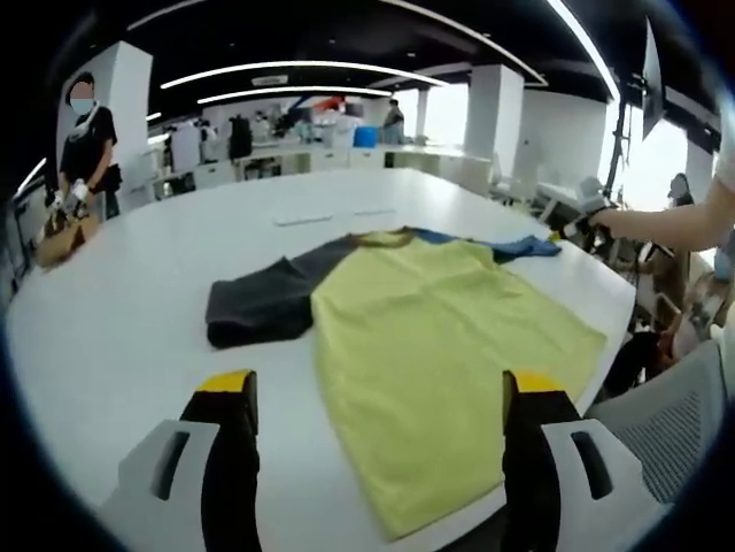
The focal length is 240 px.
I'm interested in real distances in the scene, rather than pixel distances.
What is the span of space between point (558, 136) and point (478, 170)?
6.436ft

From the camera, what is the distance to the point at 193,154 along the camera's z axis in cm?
161.0

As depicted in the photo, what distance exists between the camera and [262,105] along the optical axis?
4.437 m

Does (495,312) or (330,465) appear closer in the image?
(330,465)

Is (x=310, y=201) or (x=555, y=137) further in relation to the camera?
(x=555, y=137)

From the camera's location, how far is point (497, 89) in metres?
2.765

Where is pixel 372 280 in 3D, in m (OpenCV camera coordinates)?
(-0.007, 0.011, 0.340)

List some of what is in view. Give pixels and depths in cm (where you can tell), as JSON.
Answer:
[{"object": "person", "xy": [82, 138]}, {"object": "blue sleeve", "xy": [523, 245], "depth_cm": 46.2}, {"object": "dark grey sleeve", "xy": [267, 305], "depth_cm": 27.1}, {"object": "white table", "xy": [103, 321]}]

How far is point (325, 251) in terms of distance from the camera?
403 mm

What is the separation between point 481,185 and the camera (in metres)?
3.235

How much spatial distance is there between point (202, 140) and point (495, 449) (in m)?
2.809

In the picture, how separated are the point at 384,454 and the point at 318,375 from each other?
0.323 ft

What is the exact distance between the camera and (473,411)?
18.4 cm

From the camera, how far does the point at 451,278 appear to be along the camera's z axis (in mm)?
344

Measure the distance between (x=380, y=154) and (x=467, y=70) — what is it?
333.7cm

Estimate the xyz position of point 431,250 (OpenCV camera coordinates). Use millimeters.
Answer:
(94, -38, 421)

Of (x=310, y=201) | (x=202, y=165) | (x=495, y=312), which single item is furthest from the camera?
(x=202, y=165)

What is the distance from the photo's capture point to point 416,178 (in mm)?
989
